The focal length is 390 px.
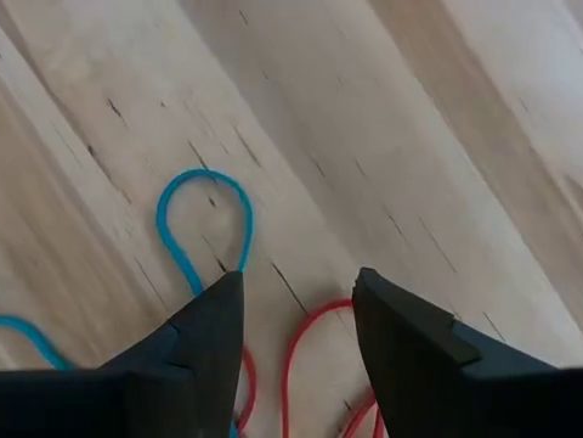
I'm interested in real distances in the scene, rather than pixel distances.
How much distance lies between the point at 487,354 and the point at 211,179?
8.1cm

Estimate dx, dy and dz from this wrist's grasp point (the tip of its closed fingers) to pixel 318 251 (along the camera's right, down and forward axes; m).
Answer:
(0.004, -0.009, 0.007)

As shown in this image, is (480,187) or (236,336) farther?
(480,187)

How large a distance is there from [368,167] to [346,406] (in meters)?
0.072

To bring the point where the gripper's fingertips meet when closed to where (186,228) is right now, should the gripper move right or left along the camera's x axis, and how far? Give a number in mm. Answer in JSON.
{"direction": "left", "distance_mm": 35}

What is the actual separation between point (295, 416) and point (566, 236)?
96 millimetres

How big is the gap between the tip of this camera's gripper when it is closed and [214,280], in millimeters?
27

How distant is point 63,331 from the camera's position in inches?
4.58

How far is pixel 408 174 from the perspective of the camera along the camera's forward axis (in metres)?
0.116

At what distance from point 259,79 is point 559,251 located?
10.0 centimetres

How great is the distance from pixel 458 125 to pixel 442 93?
10mm

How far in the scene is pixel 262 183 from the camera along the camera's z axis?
11.5 centimetres

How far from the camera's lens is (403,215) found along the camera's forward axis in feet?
0.384

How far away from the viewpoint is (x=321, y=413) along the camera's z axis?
0.396 feet

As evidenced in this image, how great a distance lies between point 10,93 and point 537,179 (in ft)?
0.509

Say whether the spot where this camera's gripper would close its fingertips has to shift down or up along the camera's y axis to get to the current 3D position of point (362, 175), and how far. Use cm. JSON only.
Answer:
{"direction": "up", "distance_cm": 3.1}

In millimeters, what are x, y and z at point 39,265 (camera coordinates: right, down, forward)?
(-77, 14, 114)

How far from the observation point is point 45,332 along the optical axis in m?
0.116

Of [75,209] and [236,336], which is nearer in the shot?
[236,336]

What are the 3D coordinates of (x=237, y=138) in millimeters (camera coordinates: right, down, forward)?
(-16, -23, 114)

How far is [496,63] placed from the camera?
114 millimetres

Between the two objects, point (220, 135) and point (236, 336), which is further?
point (220, 135)

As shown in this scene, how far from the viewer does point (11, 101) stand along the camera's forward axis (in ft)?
0.361

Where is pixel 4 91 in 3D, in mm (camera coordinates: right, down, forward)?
(-85, -37, 110)

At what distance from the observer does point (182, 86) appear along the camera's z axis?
0.112m
